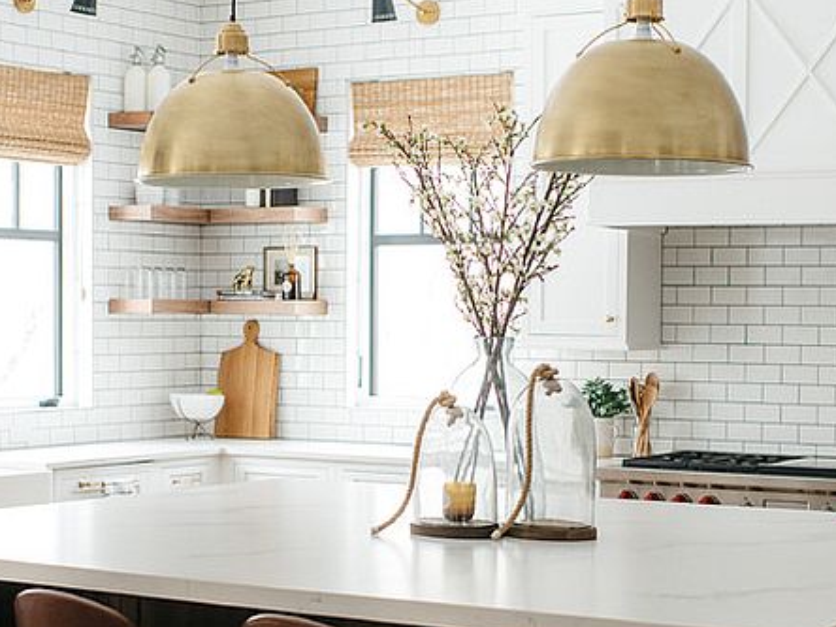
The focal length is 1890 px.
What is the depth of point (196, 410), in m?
8.523
